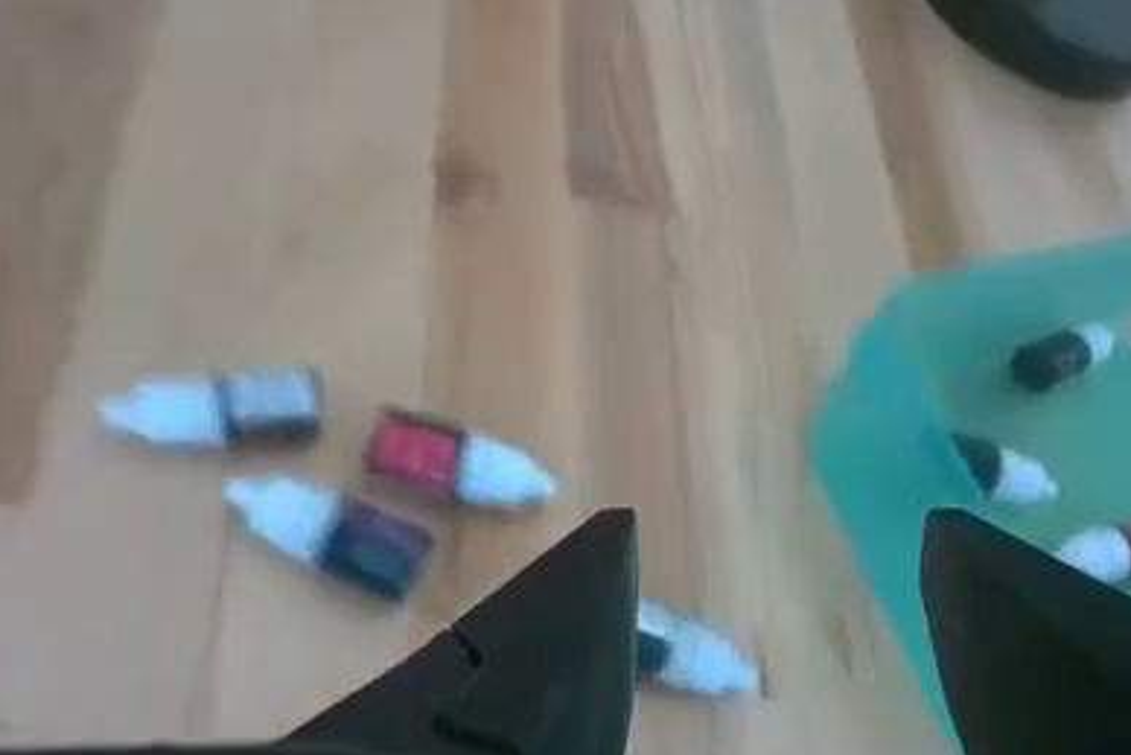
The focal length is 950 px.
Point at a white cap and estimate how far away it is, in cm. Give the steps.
Pixel: (167, 409)
Endpoints: (100, 412), (220, 412)
Apparent span = 220 - 100 = 120 px
Actual span ≈ 2.8 cm
Depth = focal length · actual span / apparent span = 950 · 2.8 / 120 = 22.2 cm
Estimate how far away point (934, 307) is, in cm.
27.6
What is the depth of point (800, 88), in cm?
38.8
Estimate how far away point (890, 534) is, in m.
0.27
